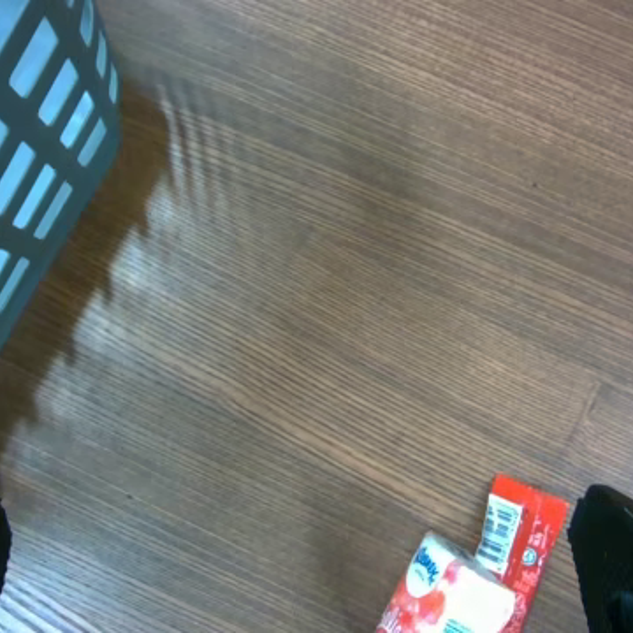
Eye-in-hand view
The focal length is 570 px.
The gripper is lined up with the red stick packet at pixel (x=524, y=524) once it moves 11.0 centimeters right and 13.4 centimeters down.
